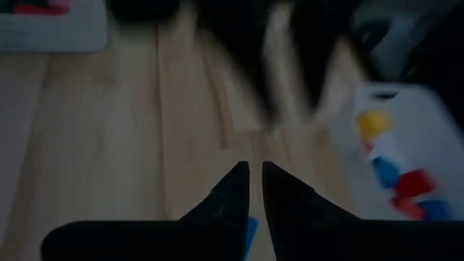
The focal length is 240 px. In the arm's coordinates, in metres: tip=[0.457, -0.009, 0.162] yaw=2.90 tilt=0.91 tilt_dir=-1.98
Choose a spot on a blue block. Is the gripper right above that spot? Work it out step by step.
Blue block: pixel (386, 169)
Going straight down, the gripper lands at: (210, 228)
Error right in the image: about 0.230 m
Error up in the image: about 0.078 m
Image right, in the arm's axes = (cos(yaw), sin(yaw)) = (cos(2.90), sin(2.90)) = (-0.971, 0.239)
Image up, in the arm's axes = (-sin(yaw), cos(yaw)) = (-0.239, -0.971)
Move = error right * image right + error up * image up = 0.230 * (-0.971, 0.239) + 0.078 * (-0.239, -0.971) = (-0.242, -0.021) m
Target = tip + move = (0.457, -0.009) + (-0.242, -0.021) = (0.215, -0.030) m
Length of the move = sqrt((-0.242)^2 + (-0.021)^2) = 0.243 m
Lined up (within 0.02 m)? 0.243 >= 0.02, so no
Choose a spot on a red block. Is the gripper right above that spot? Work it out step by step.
Red block: pixel (416, 183)
Going straight down, the gripper lands at: (210, 228)
Error right in the image: about 0.279 m
Error up in the image: about 0.064 m
Image right, in the arm's axes = (cos(yaw), sin(yaw)) = (cos(2.90), sin(2.90)) = (-0.971, 0.239)
Image up, in the arm's axes = (-sin(yaw), cos(yaw)) = (-0.239, -0.971)
Move = error right * image right + error up * image up = 0.279 * (-0.971, 0.239) + 0.064 * (-0.239, -0.971) = (-0.286, 0.005) m
Target = tip + move = (0.457, -0.009) + (-0.286, 0.005) = (0.171, -0.004) m
Length of the move = sqrt((-0.286)^2 + 0.005^2) = 0.286 m
Lined up (within 0.02 m)? 0.286 >= 0.02, so no
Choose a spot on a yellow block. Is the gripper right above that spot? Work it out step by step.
Yellow block: pixel (373, 119)
Going straight down, the gripper lands at: (210, 228)
Error right in the image: about 0.234 m
Error up in the image: about 0.157 m
Image right, in the arm's axes = (cos(yaw), sin(yaw)) = (cos(2.90), sin(2.90)) = (-0.971, 0.239)
Image up, in the arm's axes = (-sin(yaw), cos(yaw)) = (-0.239, -0.971)
Move = error right * image right + error up * image up = 0.234 * (-0.971, 0.239) + 0.157 * (-0.239, -0.971) = (-0.265, -0.097) m
Target = tip + move = (0.457, -0.009) + (-0.265, -0.097) = (0.192, -0.106) m
Length of the move = sqrt((-0.265)^2 + (-0.097)^2) = 0.282 m
Lined up (within 0.02 m)? 0.282 >= 0.02, so no
